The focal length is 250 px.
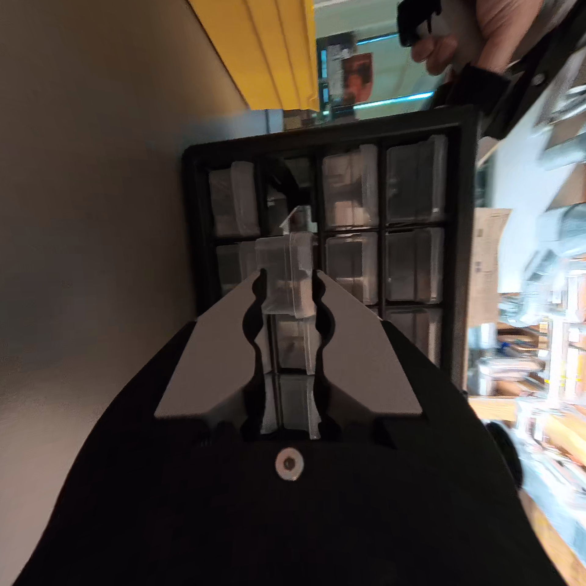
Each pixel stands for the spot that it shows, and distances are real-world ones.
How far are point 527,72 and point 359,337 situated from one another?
231 mm

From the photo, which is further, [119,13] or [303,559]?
[119,13]

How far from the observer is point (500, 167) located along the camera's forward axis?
2.378 m

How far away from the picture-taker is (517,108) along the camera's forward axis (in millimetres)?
176

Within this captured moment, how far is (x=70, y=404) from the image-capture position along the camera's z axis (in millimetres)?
110

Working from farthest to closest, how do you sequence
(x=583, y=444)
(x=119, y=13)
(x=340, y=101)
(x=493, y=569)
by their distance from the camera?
1. (x=340, y=101)
2. (x=583, y=444)
3. (x=119, y=13)
4. (x=493, y=569)

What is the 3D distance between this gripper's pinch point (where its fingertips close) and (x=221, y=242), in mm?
85

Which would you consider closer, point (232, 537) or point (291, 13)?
point (232, 537)

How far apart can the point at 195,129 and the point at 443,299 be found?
10.01 inches

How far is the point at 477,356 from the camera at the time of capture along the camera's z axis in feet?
10.846

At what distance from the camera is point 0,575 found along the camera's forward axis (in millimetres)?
86

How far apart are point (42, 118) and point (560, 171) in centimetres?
356.3

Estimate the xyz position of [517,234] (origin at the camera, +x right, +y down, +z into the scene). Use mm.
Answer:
(2222, -579, 2434)

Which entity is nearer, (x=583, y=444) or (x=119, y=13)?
(x=119, y=13)

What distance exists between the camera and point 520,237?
243.1cm

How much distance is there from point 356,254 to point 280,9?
0.232 m

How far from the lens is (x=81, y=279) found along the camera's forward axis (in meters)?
0.117

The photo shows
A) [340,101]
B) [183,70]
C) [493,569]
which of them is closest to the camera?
[493,569]

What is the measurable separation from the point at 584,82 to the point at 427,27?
3.555 m

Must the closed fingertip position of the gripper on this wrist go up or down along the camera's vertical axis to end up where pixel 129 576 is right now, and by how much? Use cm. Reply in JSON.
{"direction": "down", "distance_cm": 5.6}

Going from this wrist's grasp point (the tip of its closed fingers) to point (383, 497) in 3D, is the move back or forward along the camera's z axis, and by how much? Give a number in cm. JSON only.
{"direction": "back", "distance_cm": 10.8}

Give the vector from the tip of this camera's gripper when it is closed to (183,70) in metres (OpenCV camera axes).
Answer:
(-0.090, -0.173, 0.053)

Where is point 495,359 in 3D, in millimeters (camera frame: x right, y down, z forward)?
(2368, 779, 2871)

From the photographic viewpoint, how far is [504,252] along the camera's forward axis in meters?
2.477

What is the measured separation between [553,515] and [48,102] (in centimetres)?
371.6

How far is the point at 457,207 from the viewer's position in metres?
0.163

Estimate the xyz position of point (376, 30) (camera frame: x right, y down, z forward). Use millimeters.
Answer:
(1040, -3280, 3074)
